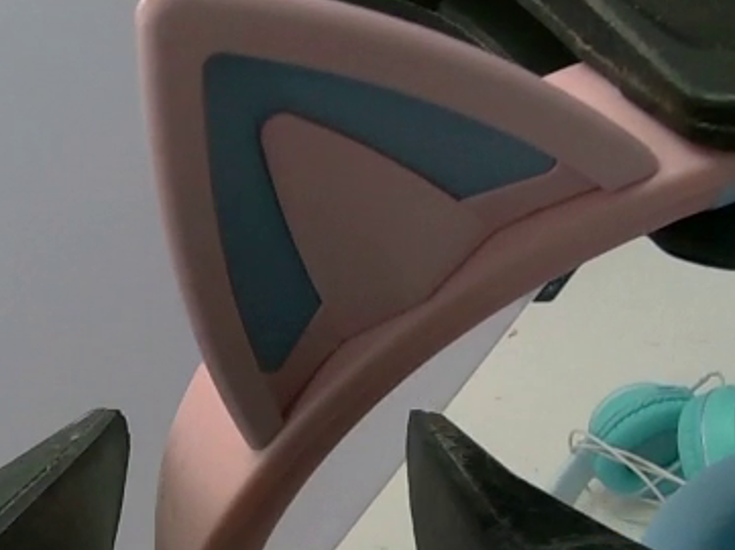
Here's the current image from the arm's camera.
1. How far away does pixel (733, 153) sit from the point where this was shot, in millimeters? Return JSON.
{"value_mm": 87}
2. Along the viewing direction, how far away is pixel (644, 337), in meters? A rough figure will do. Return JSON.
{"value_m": 0.76}
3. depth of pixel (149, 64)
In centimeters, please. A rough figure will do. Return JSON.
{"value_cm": 7}
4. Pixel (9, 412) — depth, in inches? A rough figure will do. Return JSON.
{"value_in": 26}
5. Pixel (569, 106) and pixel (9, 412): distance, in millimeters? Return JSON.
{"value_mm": 678}
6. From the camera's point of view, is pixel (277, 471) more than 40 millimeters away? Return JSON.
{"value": true}
